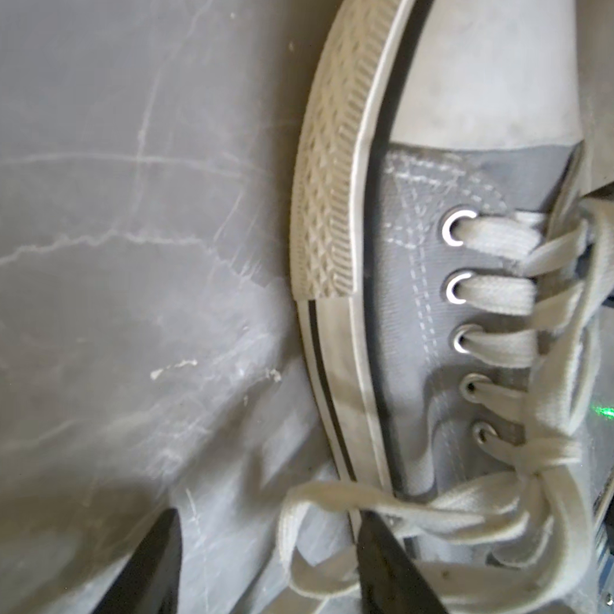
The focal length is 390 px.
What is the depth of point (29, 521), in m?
0.082
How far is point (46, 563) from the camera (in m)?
0.085
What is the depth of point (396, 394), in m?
0.102
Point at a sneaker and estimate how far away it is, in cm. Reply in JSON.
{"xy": [444, 227], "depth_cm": 9.3}
